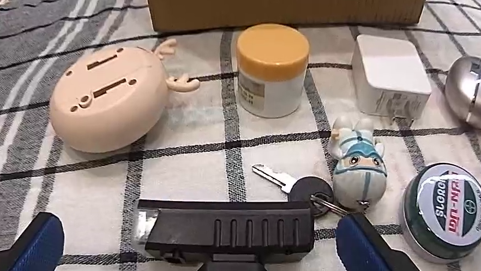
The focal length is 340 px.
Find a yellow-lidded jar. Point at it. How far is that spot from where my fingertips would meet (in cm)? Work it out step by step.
Where the fingertips would meet: at (199, 207), depth ≈ 13.1 cm
Yellow-lidded jar: at (272, 71), depth ≈ 16.4 cm
Ahead = object depth - fingertip depth = 16.4 - 13.1 = 3.3 cm
Right of the fingertips ≈ 3.7 cm
Down from the fingertips ≈ -5.9 cm
Total distance = sqrt(ahead^2 + right^2 + down^2) = sqrt(3.3^2 + 3.7^2 + (-5.9)^2) = 7.7 cm
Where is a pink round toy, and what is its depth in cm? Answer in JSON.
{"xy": [108, 101], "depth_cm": 16.0}
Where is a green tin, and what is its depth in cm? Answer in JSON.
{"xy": [446, 211], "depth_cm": 11.7}
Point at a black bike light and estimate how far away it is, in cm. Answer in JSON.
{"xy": [228, 233], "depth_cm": 11.8}
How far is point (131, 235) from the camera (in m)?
0.147
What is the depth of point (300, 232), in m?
0.116
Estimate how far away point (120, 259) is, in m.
0.139
